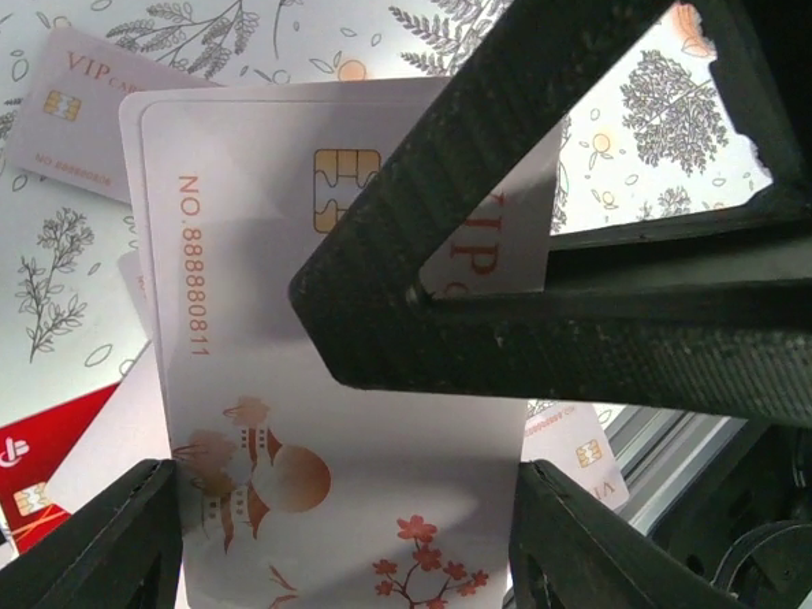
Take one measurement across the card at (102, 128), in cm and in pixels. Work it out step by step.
Actual span ≈ 5.4 cm
Edge pixels: (79, 186), (132, 54)
Apparent span = √((132 - 79)² + (186 - 54)²) = 142 px
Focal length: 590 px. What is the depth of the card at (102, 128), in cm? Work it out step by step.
Distance from the camera = focal length · actual span / apparent span = 590 · 5.4 / 142 = 22.4 cm
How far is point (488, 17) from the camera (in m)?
0.266
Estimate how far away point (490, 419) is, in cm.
8.9
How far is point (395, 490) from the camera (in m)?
0.093
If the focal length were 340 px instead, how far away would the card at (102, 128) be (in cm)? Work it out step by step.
Distance from the camera = focal length · actual span / apparent span = 340 · 5.4 / 142 = 12.9 cm
